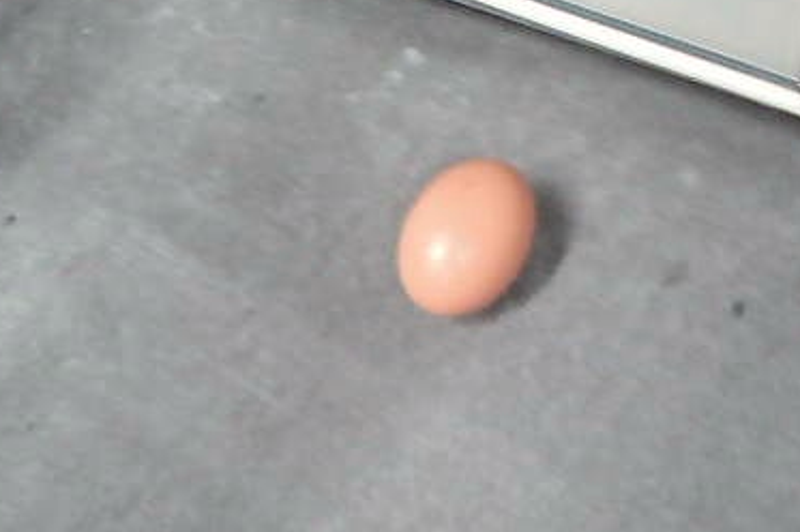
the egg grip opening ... 46 millimetres
